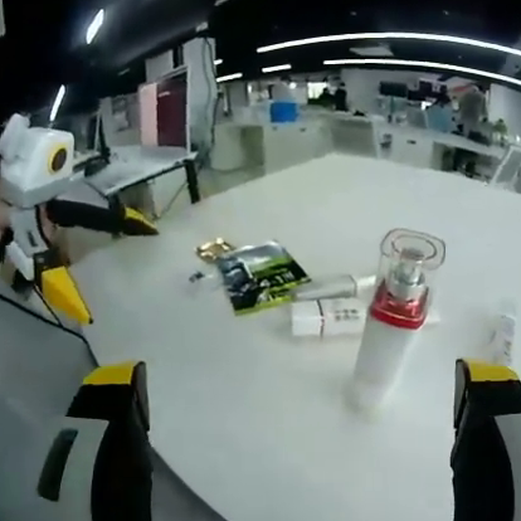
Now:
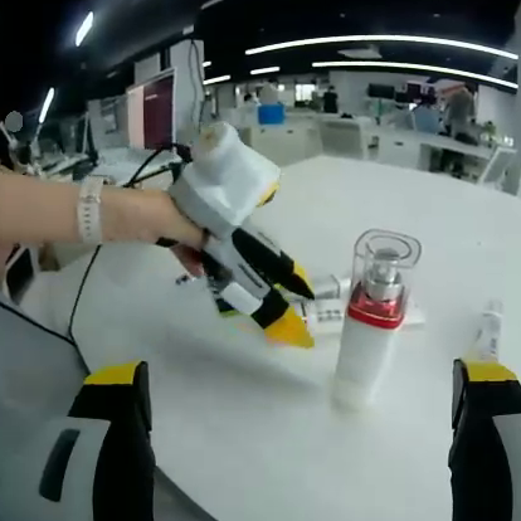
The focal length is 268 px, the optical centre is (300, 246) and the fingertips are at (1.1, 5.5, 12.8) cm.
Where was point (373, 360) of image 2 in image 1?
[393, 360]
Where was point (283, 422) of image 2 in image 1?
[297, 420]
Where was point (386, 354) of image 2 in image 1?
[407, 354]
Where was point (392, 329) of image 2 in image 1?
[414, 329]
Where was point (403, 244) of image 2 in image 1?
[428, 244]
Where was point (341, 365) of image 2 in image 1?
[360, 365]
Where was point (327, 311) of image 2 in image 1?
[344, 310]
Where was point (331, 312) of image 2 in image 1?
[348, 311]
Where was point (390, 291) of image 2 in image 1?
[414, 291]
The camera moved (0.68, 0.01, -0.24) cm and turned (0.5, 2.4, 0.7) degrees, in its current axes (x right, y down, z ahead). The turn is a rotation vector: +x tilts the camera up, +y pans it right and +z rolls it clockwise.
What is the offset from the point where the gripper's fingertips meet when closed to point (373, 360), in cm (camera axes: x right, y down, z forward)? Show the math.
Match in image 1: (393, 360)
Lens distortion: too large to triangulate
Depth ≈ 17.4 cm
Right of the camera ≈ 5.2 cm
Down from the camera ≈ 8.1 cm
Offset = (right, down, depth) − fingertips = (5.2, 8.1, 17.4) − (1.1, 5.5, 12.8) = (4.1, 2.6, 4.6) cm
Would the fingertips close on that exact spot? no
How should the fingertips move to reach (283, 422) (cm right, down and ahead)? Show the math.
Match in image 1: (297, 420)
Lens distortion: too large to triangulate
Depth ≈ 20.7 cm
Right of the camera ≈ -1.5 cm
Down from the camera ≈ 16.1 cm
Offset = (right, down, depth) − fingertips = (-1.5, 16.1, 20.7) − (1.1, 5.5, 12.8) = (-2.6, 10.6, 7.9) cm
Would the fingertips close on that exact spot? no
